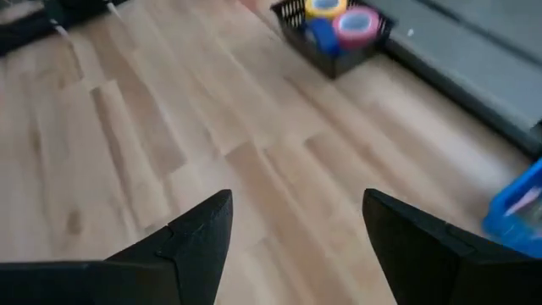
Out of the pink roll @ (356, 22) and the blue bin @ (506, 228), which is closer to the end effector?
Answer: The blue bin
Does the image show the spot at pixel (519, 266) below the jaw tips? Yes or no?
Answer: Yes
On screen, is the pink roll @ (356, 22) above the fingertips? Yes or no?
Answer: Yes
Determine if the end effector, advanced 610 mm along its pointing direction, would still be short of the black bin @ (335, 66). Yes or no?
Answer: No
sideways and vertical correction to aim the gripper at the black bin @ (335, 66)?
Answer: Right by 67 mm; up by 35 mm
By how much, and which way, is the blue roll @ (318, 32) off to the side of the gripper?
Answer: Right by 45 mm
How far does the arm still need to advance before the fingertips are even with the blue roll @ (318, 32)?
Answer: 296 mm
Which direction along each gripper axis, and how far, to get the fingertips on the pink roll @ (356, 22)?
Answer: Right by 100 mm; up by 91 mm; forward by 318 mm
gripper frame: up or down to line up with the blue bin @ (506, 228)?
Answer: Down
